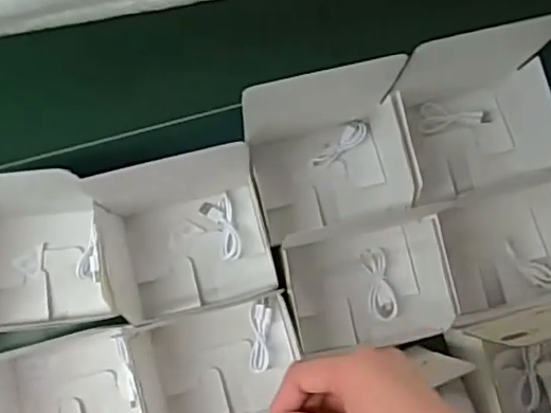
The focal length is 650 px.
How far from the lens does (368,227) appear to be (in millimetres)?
695

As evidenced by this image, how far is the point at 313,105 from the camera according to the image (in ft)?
2.355

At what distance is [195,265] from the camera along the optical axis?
0.686m

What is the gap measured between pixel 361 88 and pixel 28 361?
1.510 feet

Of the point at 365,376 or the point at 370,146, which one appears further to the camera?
the point at 370,146

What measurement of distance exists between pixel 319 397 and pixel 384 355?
0.062m

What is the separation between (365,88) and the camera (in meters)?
0.719

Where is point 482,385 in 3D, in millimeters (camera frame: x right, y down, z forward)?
(191, 166, 598)

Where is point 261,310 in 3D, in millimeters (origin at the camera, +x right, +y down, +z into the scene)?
(-15, 110, 682)

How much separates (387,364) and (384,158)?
37.0 centimetres

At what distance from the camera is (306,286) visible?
2.266 feet

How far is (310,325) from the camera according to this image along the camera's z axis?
68.8 centimetres

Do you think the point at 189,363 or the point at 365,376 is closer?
the point at 365,376

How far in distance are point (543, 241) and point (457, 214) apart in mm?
104

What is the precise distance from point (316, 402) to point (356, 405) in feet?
0.149

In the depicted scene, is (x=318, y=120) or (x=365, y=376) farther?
(x=318, y=120)

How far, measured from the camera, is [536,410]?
2.234 ft

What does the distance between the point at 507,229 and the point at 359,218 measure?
161mm

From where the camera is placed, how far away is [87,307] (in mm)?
673

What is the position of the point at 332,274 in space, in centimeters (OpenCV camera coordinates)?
(6.1, 7.3, 69.1)

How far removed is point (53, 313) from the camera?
0.676 metres
